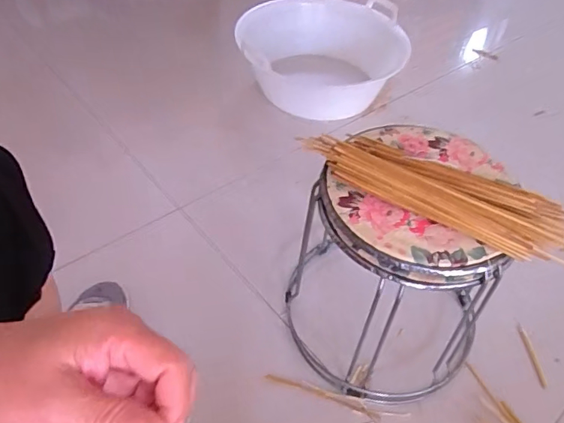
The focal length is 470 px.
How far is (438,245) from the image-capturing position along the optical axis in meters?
0.57

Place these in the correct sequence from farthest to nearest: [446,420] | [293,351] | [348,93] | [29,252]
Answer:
[348,93]
[293,351]
[446,420]
[29,252]

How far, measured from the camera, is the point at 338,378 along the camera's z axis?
30.68 inches

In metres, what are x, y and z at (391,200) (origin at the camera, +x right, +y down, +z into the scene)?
(0.145, -0.014, 0.609)

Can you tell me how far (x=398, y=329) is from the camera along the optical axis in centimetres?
85.4

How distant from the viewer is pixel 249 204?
114.4cm

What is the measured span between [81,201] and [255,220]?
4.865 feet

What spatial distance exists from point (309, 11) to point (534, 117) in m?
0.74

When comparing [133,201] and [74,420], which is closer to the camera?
[74,420]

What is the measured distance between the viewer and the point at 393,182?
0.61 metres

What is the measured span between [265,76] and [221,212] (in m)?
0.39

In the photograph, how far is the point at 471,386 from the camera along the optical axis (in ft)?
2.50

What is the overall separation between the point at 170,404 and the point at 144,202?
7.574ft

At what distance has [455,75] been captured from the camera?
57.43 inches

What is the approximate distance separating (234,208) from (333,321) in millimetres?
429

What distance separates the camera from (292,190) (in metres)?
1.09

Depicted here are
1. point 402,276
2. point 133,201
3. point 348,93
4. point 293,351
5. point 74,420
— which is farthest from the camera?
point 133,201

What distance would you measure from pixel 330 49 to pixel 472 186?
974 millimetres

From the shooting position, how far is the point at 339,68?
4.849 feet

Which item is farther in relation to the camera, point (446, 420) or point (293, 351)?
point (293, 351)

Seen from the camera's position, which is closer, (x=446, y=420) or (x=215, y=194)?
(x=446, y=420)

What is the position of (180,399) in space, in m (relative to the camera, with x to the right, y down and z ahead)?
(-0.049, 0.091, 0.228)

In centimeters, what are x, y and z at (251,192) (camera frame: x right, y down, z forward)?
(-7.2, -4.6, 113.3)
